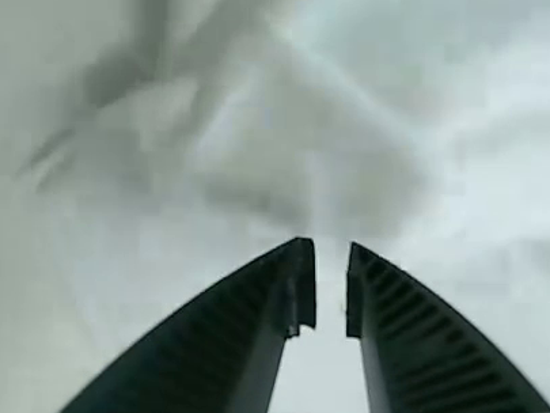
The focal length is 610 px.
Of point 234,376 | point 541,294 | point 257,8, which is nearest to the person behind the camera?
point 234,376

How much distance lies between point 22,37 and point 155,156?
3.3 cm

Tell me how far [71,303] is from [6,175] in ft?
0.100

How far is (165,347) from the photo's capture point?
0.101 metres

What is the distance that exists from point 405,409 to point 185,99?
7.4cm

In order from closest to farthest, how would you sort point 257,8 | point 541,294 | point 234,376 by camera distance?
point 234,376
point 257,8
point 541,294

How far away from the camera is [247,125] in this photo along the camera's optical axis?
12.9cm

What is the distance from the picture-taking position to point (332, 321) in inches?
5.70

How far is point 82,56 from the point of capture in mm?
123

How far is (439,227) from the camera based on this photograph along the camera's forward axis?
0.456ft

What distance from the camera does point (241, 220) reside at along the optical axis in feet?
0.446

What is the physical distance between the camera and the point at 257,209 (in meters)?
0.135

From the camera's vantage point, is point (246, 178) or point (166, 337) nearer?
point (166, 337)

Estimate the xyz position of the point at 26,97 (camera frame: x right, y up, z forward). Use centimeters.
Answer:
(-4.8, 2.1, 12.5)

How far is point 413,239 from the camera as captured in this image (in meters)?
0.140

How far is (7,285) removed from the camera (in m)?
0.138

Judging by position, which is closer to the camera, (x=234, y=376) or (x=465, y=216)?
(x=234, y=376)

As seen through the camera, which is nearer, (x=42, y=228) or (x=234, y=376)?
(x=234, y=376)

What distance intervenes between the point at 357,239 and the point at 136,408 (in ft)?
0.216

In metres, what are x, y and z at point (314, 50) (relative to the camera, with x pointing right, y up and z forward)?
(0.008, 0.032, 0.125)

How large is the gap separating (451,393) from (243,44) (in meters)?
0.077

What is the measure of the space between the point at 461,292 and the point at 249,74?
7.2cm

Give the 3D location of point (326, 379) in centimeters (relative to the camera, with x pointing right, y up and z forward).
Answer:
(1.3, -4.2, 15.0)
